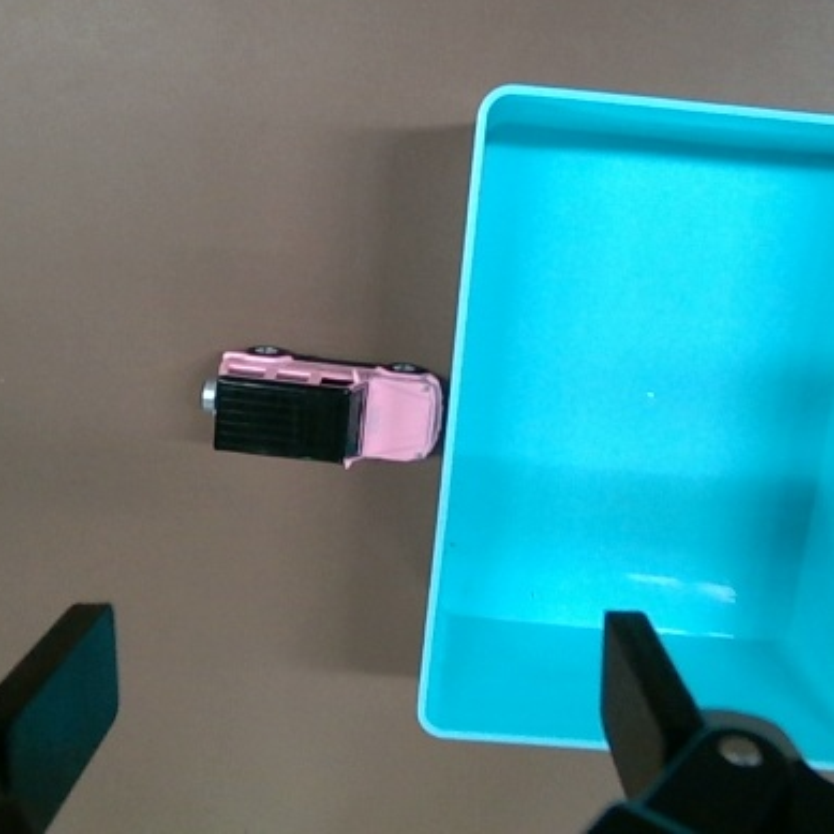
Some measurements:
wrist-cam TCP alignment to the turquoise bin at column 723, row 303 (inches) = right by 7.4, then up by 1.3
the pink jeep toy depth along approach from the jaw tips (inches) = 11.4
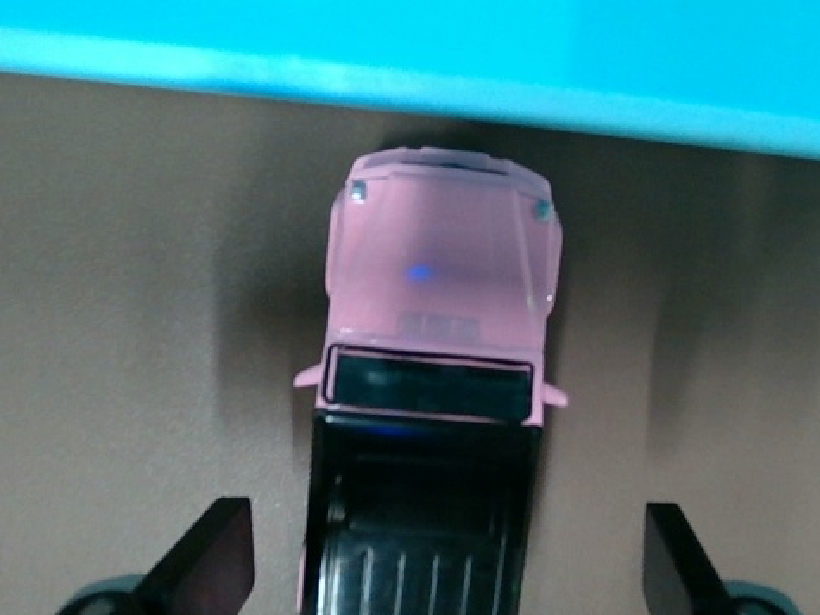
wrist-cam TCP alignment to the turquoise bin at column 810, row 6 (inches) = right by 3.6, then up by 5.0
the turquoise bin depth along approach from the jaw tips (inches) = 0.8
